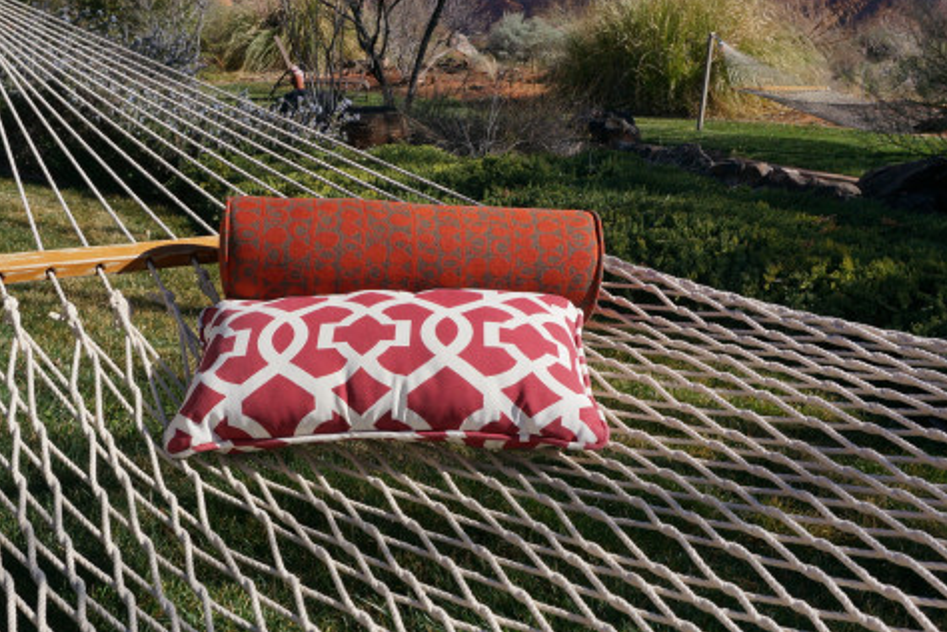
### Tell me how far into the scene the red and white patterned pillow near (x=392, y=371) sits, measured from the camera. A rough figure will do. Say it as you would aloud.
four feet

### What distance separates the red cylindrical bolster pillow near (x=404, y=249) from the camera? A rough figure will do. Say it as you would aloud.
five feet

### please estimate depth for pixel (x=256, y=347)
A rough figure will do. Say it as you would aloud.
four feet

